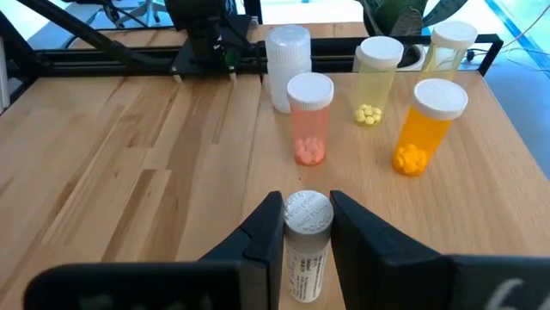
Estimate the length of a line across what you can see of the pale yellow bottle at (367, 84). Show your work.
Actual size ≈ 6.5 cm
Opposite edges: (355, 121), (384, 36)
Size in the image = √((384 - 355)² + (121 - 36)²) = 90 px
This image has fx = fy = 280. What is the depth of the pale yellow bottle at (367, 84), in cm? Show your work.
Depth = focal length × actual size / size in the image = 280 × 6.5 / 90 = 20.2 cm
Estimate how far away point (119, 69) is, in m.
0.537
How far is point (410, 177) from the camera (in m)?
0.190
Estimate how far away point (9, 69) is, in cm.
52.7
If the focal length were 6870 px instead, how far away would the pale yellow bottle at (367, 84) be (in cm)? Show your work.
Depth = focal length × actual size / size in the image = 6870 × 6.5 / 90 = 496.2 cm
